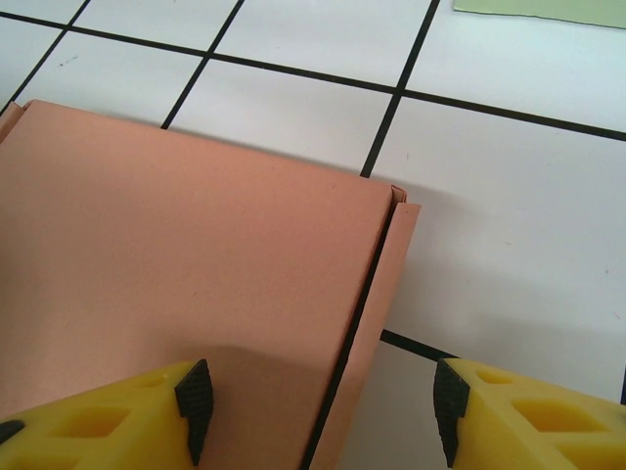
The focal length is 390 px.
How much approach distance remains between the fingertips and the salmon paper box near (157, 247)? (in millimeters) 29 mm or so.
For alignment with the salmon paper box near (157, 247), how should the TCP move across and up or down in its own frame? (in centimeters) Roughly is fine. It's 5 cm to the left and 2 cm up in the gripper's frame.
